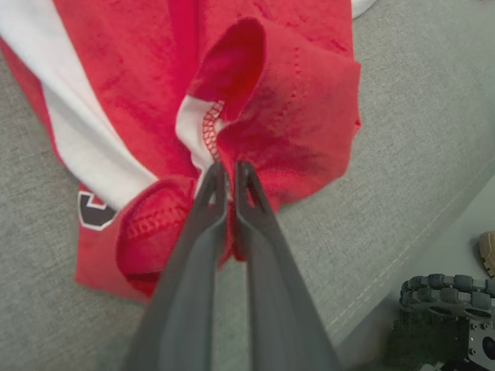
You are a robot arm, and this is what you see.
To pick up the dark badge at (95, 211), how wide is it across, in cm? 1.3
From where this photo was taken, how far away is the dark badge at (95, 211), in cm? 10.1
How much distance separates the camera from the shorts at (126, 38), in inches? 4.4
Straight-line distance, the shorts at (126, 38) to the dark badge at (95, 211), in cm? 6.7
